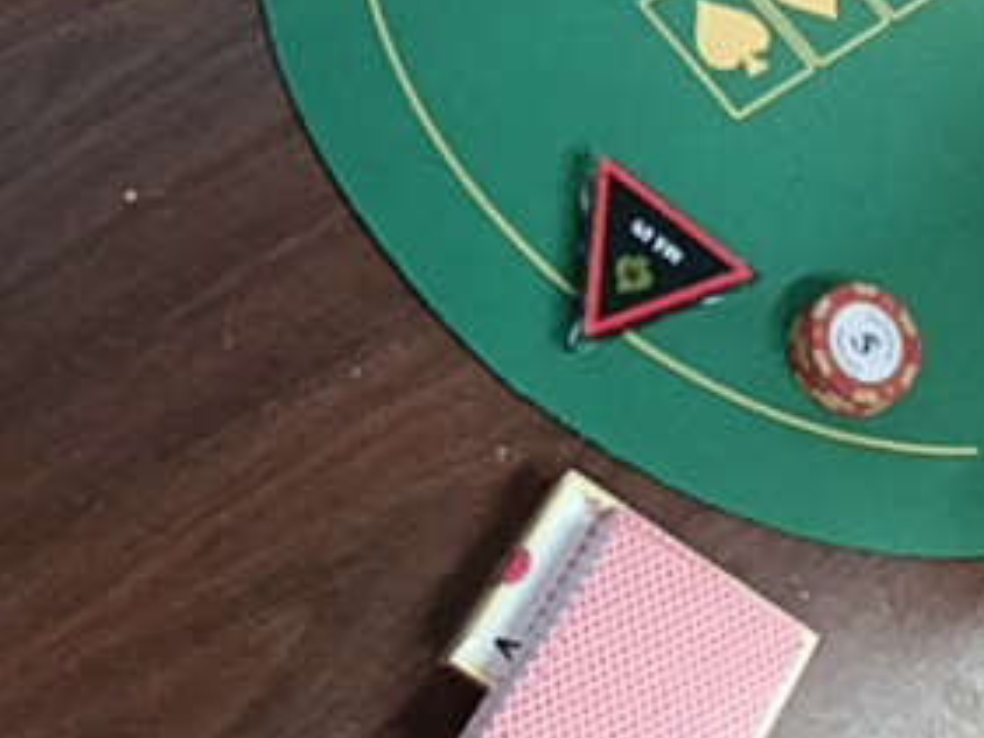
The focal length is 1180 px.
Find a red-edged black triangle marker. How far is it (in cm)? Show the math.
Pixel: (653, 264)
Edge pixels: (585, 247), (748, 267)
Span in the image = √((748 − 585)² + (267 − 247)²) = 164 px
Actual span ≈ 5.4 cm
Distance from the camera = focal length × actual span ÷ span in the image = 1180 × 5.4 ÷ 164 = 38.9 cm
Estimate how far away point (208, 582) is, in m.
0.325
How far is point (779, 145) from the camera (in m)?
0.402
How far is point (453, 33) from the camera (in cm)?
38.6
